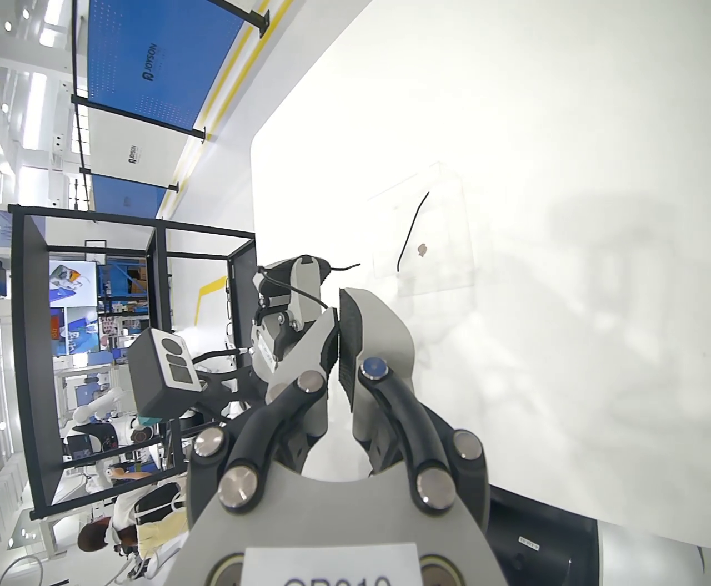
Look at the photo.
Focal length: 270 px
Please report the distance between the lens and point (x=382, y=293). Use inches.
I'd estimate 13.9 in.
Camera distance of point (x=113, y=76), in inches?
The depth is 85.7 in.
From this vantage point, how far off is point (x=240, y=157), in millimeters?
Estimated at 2286 mm.
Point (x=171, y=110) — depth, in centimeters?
About 267.8 cm.
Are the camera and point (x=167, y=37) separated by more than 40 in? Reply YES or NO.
YES
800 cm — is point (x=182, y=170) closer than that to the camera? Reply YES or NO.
YES
